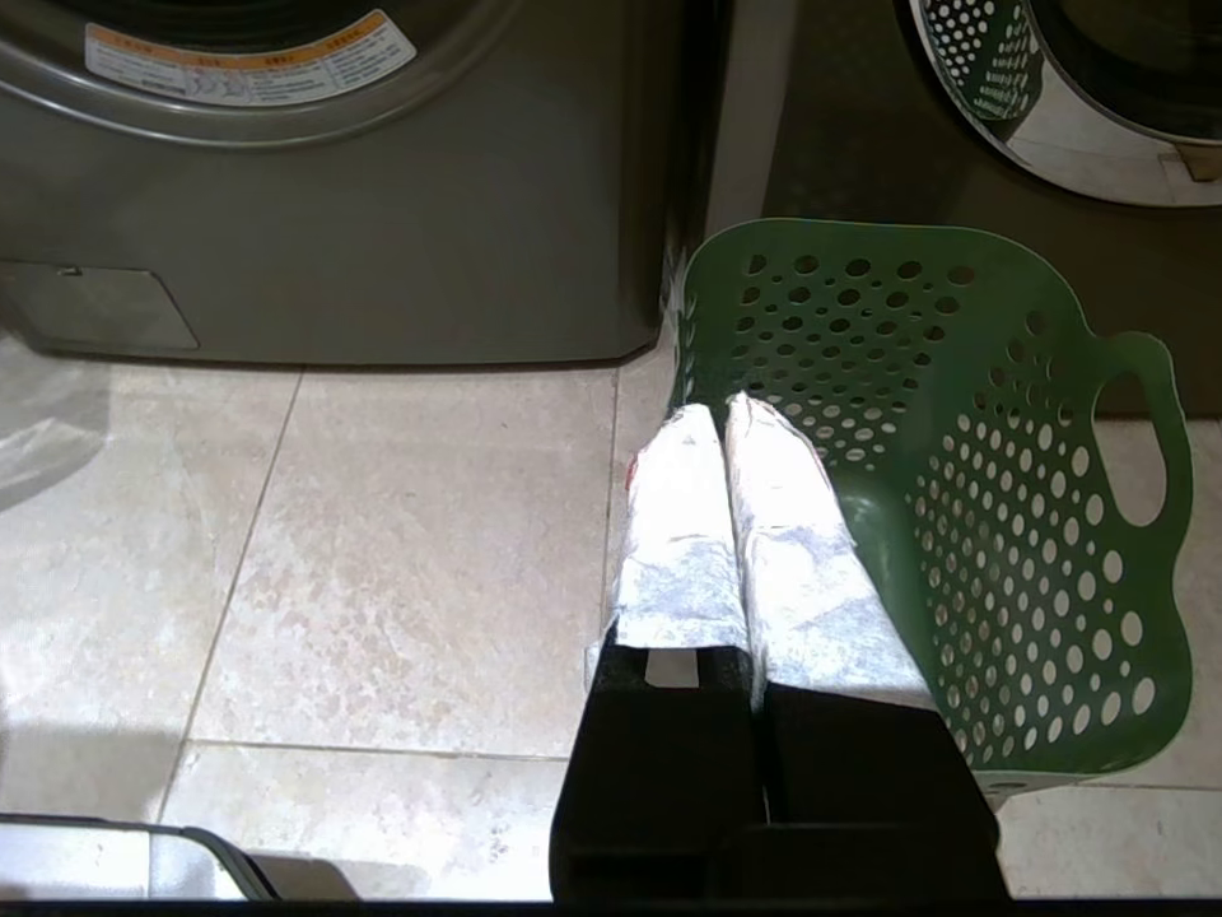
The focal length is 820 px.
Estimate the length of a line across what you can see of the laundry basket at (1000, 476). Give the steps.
Physical size ≈ 38.5 cm
Edges: (794, 219), (1187, 709)
Size in the image = √((1187 - 794)² + (709 - 219)²) = 628 px
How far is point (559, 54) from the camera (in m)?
0.58
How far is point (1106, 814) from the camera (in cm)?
67.2
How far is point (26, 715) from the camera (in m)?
0.66
